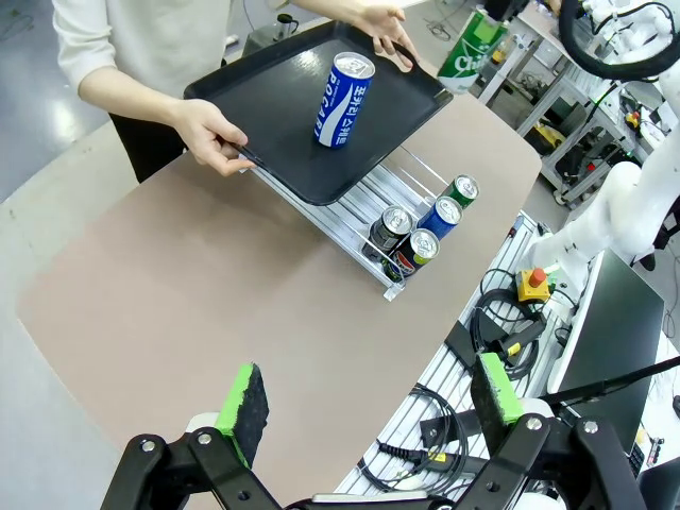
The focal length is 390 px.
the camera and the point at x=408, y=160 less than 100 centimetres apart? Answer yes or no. yes
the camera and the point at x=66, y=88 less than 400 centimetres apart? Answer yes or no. yes
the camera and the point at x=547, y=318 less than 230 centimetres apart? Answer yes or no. yes
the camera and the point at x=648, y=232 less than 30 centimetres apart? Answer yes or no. no
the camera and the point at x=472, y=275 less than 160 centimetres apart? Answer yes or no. yes
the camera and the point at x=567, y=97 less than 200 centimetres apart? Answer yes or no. no
